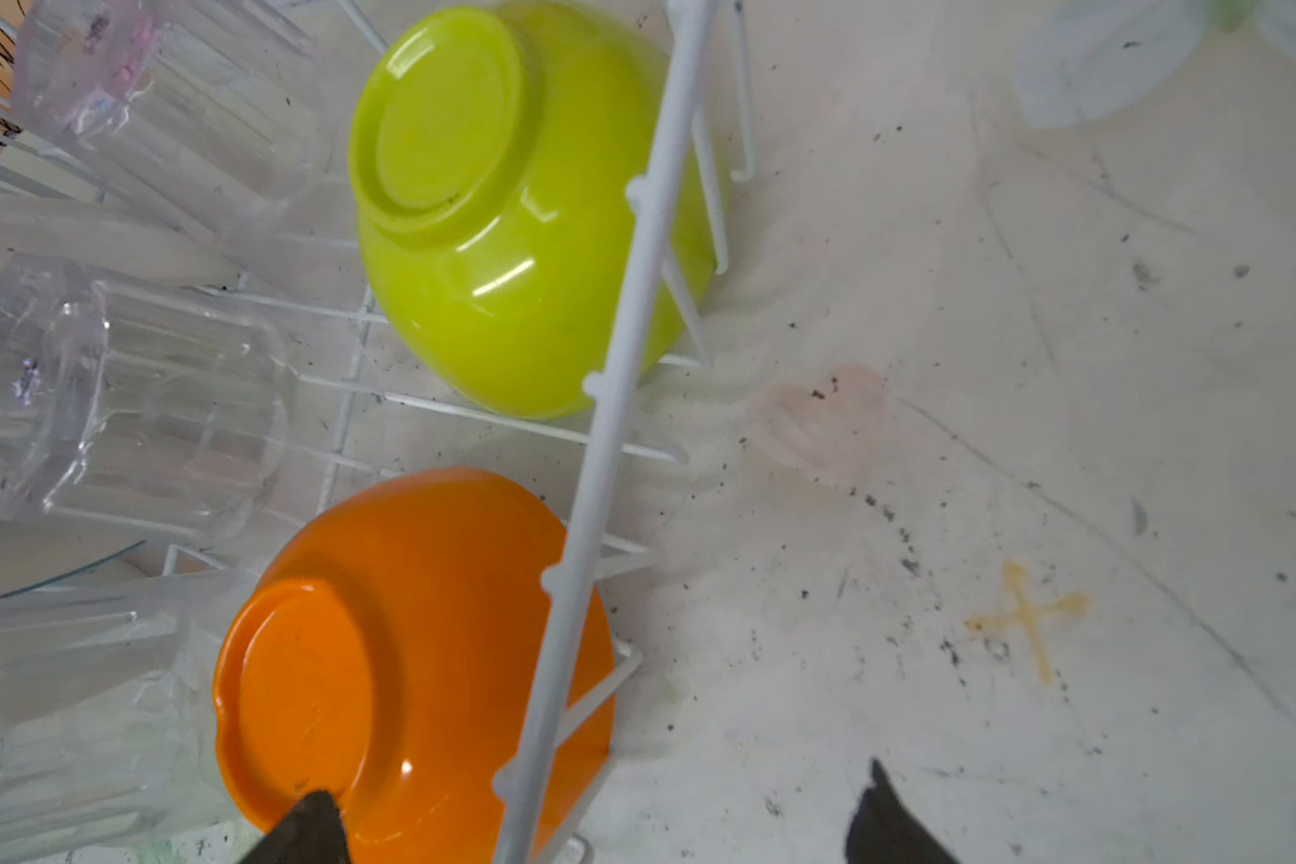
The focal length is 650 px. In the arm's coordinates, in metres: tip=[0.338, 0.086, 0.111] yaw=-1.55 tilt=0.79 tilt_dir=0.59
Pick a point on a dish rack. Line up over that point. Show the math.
Dish rack: pixel (544, 738)
Going straight down, the gripper lands at: (585, 828)
Error right in the image ≈ 0.002 m
Error up in the image ≈ 0.015 m
Image right, in the arm's axes = (cos(yaw), sin(yaw)) = (cos(-1.55), sin(-1.55)) = (0.021, -1.000)
Image up, in the arm's axes = (-sin(yaw), cos(yaw)) = (1.000, 0.021)
Move = error right × image right + error up × image up = 0.002 × (0.021, -1.000) + 0.015 × (1.000, 0.021) = (0.015, -0.002) m
Target = tip + move = (0.338, 0.086) + (0.015, -0.002) = (0.353, 0.084) m
Distance to move = √(0.015² + (-0.002)²) = 0.015 m
Lined up to begin with (within 0.02 m)? 0.015 < 0.02, so yes
